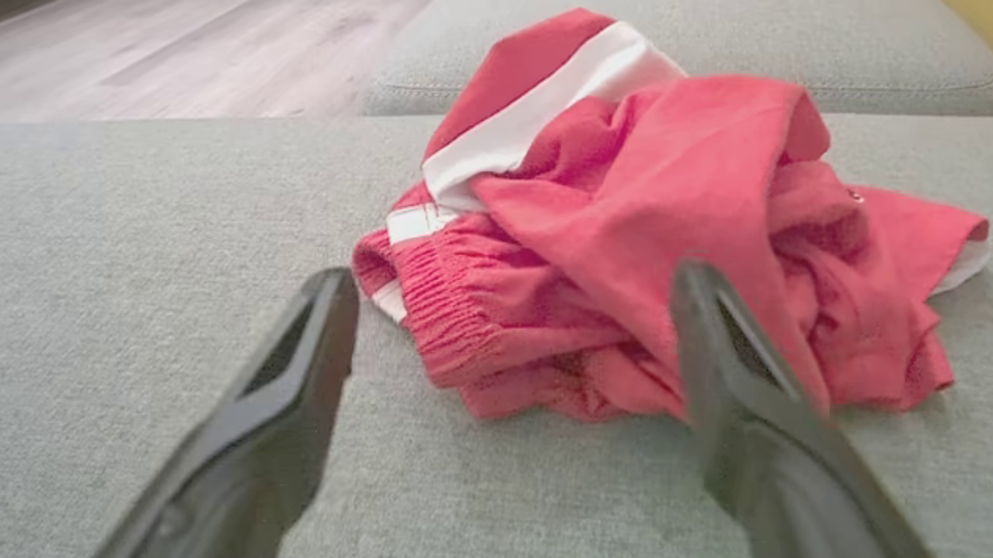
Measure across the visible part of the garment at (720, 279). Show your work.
True size: about 16.7 cm
Opposite edges: (421, 174), (945, 358)
Apparent size = sqrt((945 - 421)^2 + (358 - 174)^2) = 555 px
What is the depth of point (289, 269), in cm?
30.7
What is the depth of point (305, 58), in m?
1.861
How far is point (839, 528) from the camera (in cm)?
6.7
